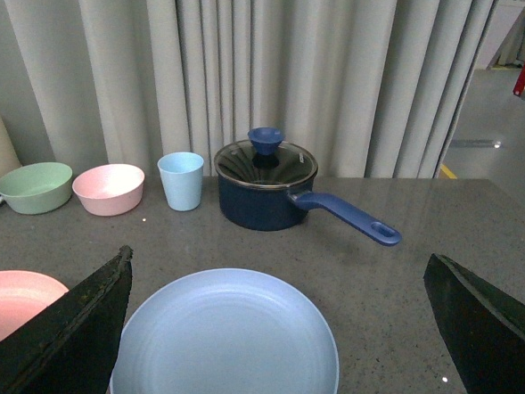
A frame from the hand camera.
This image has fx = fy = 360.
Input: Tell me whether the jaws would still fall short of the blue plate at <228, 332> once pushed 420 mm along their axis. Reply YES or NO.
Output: NO
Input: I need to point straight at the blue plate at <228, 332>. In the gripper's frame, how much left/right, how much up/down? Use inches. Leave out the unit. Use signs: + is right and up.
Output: [-1.1, -10.9]
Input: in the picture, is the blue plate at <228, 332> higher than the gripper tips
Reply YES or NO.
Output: NO
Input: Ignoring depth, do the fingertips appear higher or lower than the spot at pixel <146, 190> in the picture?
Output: lower
